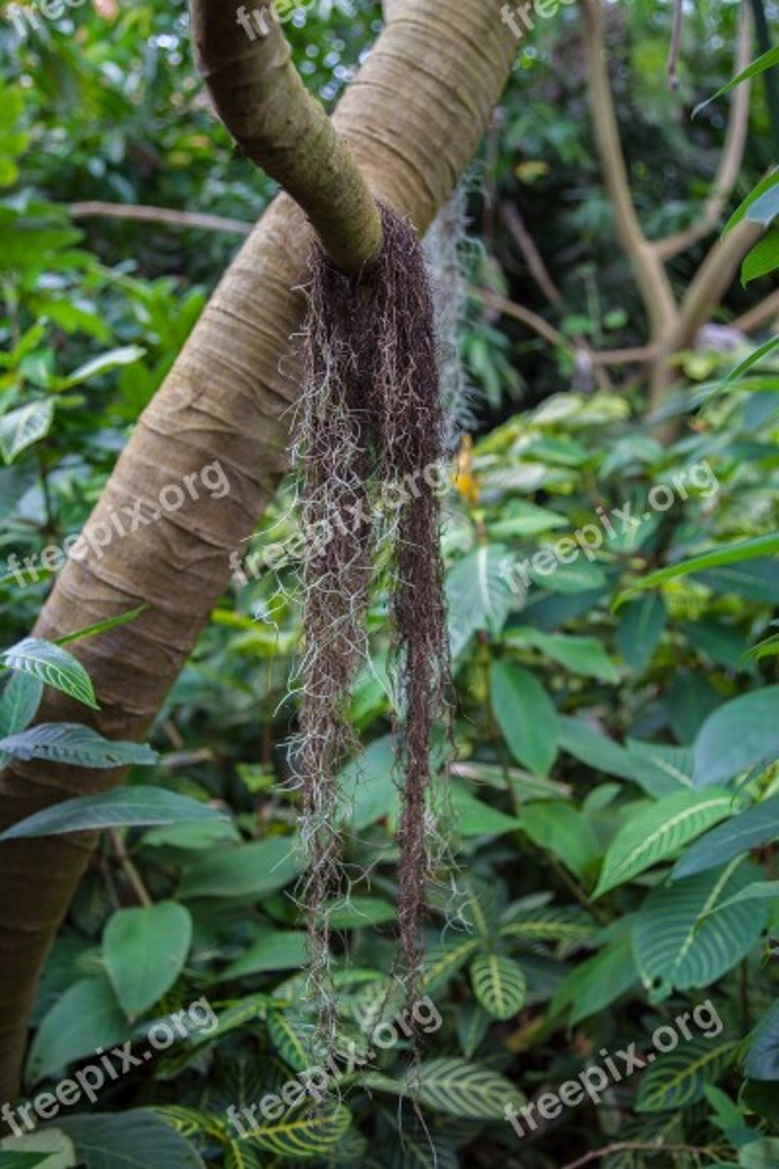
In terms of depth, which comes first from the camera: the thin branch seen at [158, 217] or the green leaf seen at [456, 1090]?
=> the green leaf
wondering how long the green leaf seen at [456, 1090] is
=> 0.18 m
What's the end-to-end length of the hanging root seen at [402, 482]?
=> 0.79 m
